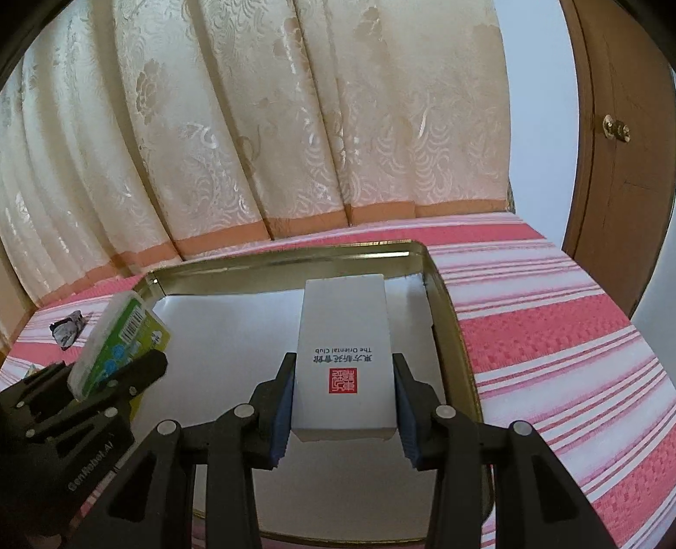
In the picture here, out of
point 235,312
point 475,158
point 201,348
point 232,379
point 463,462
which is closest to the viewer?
point 463,462

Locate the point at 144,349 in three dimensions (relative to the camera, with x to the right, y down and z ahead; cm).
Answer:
(-12.2, 4.4, 12.9)

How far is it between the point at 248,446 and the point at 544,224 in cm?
63.2

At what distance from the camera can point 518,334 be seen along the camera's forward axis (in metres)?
0.174

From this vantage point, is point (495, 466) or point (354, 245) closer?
point (495, 466)

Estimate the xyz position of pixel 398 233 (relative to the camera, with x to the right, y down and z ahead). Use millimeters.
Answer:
(77, -53, 336)

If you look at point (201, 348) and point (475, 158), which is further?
point (475, 158)

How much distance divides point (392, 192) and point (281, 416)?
316mm

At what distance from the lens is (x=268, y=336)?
0.206 meters

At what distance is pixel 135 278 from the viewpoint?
14.19 inches

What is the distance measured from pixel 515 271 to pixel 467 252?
6.2 cm

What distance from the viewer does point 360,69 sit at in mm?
228

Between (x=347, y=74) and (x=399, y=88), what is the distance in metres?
0.064

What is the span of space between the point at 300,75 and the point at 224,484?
13.11 inches

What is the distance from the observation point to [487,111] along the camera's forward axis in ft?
0.858

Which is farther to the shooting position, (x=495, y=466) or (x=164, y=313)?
(x=164, y=313)

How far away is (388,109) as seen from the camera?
0.868 ft

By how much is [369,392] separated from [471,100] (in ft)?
1.151

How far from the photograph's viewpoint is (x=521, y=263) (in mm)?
250

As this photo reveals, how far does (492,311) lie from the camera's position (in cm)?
20.0

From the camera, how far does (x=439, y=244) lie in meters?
0.305

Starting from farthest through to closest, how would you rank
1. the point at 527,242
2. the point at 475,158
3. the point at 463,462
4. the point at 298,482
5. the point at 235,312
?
the point at 475,158 → the point at 527,242 → the point at 235,312 → the point at 298,482 → the point at 463,462

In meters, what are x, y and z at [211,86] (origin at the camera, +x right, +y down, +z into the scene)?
(-0.152, -0.230, 0.234)
